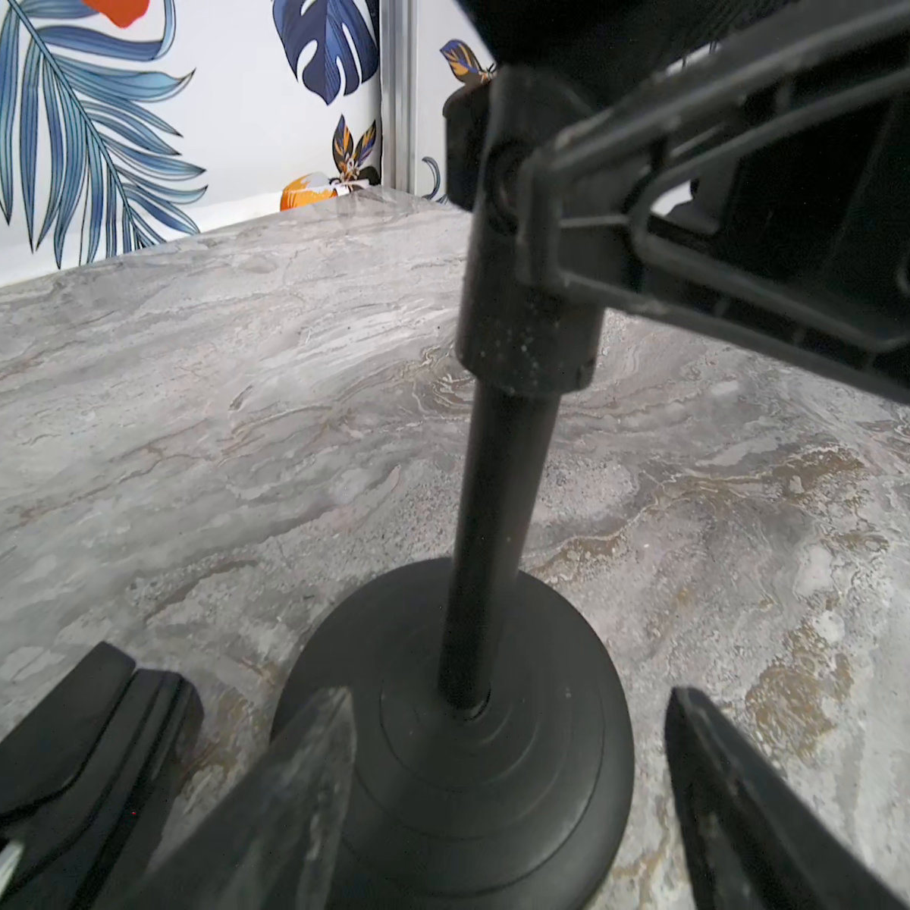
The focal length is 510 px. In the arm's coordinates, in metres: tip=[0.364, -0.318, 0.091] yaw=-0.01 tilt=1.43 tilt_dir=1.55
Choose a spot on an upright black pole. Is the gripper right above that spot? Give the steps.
Upright black pole: at (500, 503)
Spot straight below the gripper: (482, 859)
Offset right in the picture ≈ -0.006 m (measured parallel to the ground, though from here the point appears right of the landing spot)
Offset up in the picture ≈ 0.024 m
Picture right, in the arm's axes = (cos(yaw), sin(yaw)) = (cos(-0.01), sin(-0.01)) = (1.000, -0.010)
Picture up, in the arm's axes = (-sin(yaw), cos(yaw)) = (0.010, 1.000)
Move = offset right × picture right + offset up × picture up = -0.006 × (1.000, -0.010) + 0.024 × (0.010, 1.000) = (-0.006, 0.024) m
New position = tip + move = (0.364, -0.318) + (-0.006, 0.024) = (0.358, -0.294) m
Distance to move = √((-0.006)² + 0.024²) = 0.025 m
Lined up (within 0.02 m)? 0.025 ≥ 0.02, so no
